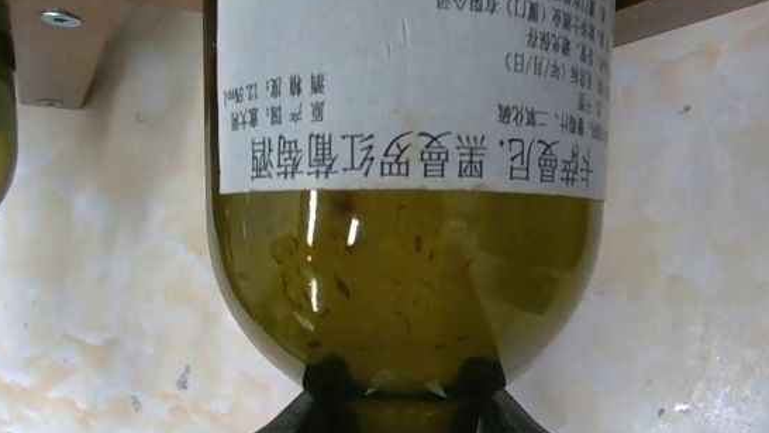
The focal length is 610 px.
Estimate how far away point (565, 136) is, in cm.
9.3
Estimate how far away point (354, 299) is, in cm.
9.4
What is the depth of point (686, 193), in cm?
17.9
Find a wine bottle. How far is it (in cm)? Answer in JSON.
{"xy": [409, 75], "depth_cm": 8.4}
